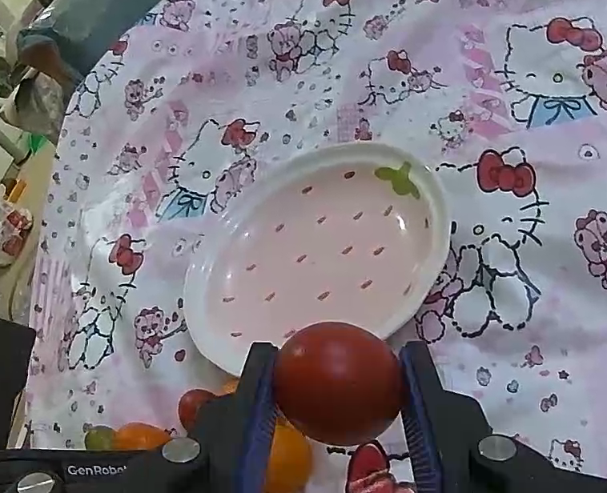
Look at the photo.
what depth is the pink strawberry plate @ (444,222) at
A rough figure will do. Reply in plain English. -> The camera is separated from the pink strawberry plate @ (444,222) by 29 cm.
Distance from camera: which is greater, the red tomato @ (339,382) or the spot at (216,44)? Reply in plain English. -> In terms of distance to the camera, between the red tomato @ (339,382) and the spot at (216,44) the larger belongs to the spot at (216,44).
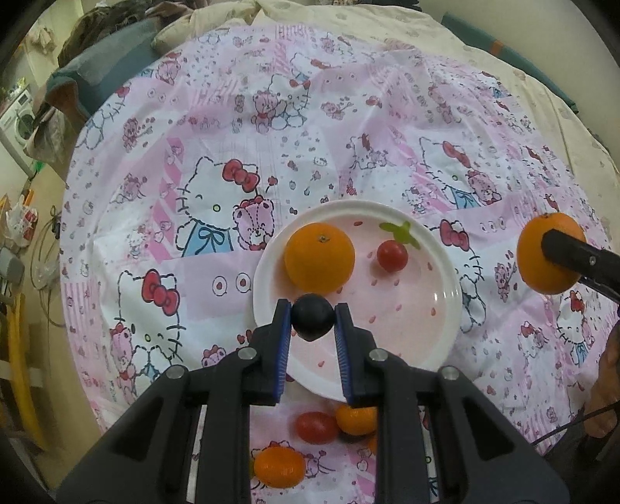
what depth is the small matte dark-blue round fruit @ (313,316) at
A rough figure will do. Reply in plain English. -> The camera is separated from the small matte dark-blue round fruit @ (313,316) by 11 cm.
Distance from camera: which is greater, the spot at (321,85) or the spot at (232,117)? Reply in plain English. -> In terms of distance to the camera, between the spot at (321,85) and the spot at (232,117) the larger belongs to the spot at (321,85).
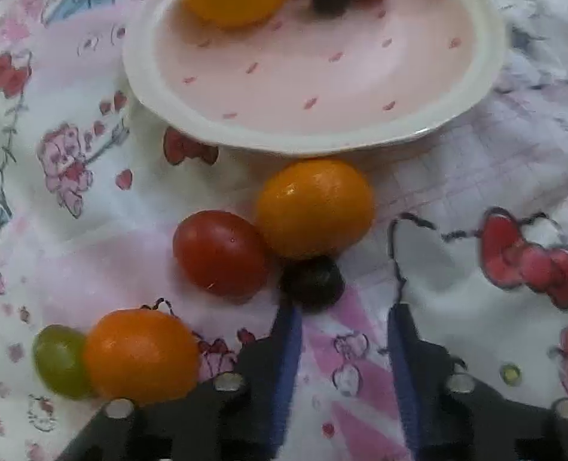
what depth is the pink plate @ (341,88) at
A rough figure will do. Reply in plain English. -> The camera is separated from the pink plate @ (341,88) by 17 cm.
